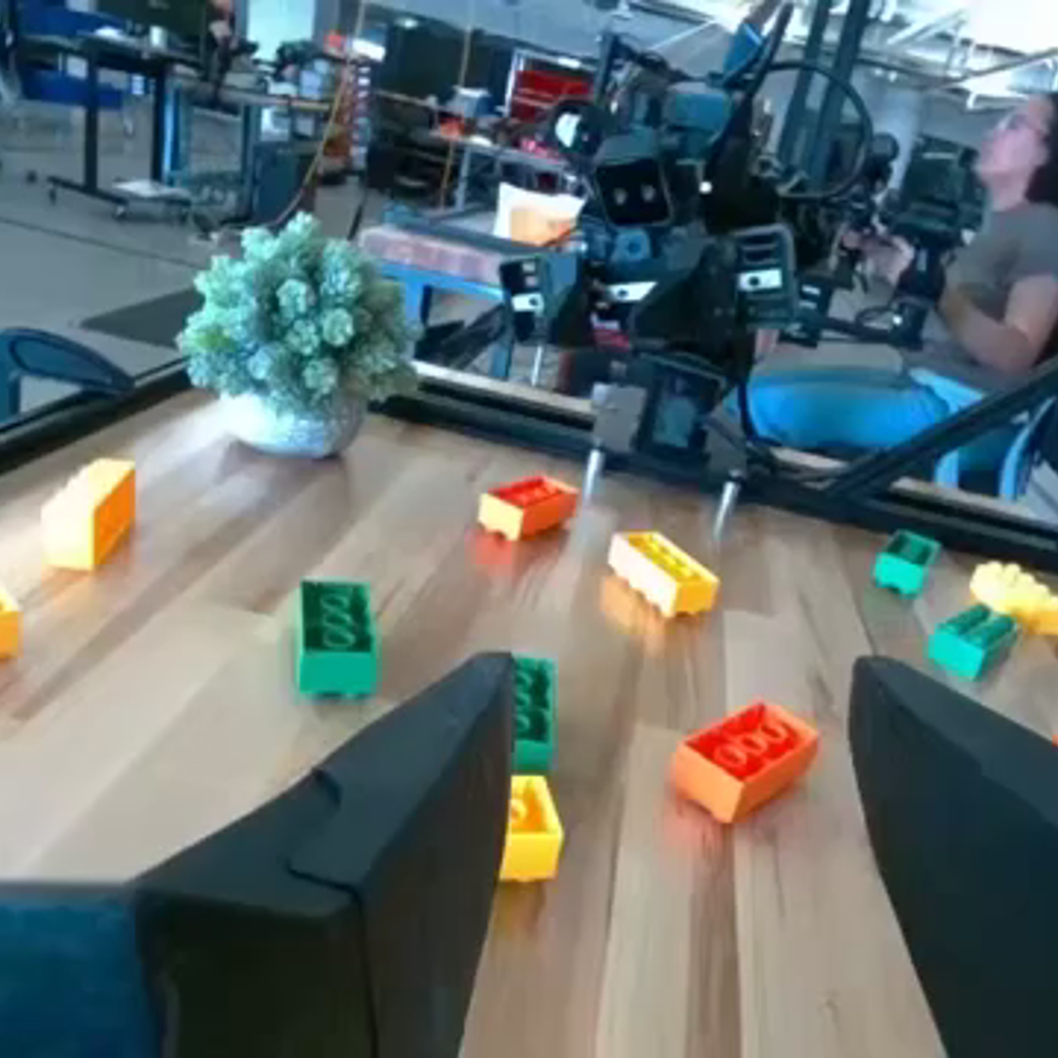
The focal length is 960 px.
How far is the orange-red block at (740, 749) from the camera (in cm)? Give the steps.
Physical size ≈ 3.7 cm
Edges: (723, 720), (770, 798)
Size in the image = sqrt((770 - 723)^2 + (798 - 720)^2) = 91 px
Distance = focal length * physical size / size in the image = 960 * 3.7 / 91 = 39.0 cm
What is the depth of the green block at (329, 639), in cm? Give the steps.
Physical size ≈ 3.3 cm
Edges: (298, 639), (377, 639)
Size in the image = 377 - 298 = 79 px
Distance = focal length * physical size / size in the image = 960 * 3.3 / 79 = 40.1 cm
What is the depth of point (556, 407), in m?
0.84
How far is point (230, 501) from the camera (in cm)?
55.8
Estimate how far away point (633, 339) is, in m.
0.57
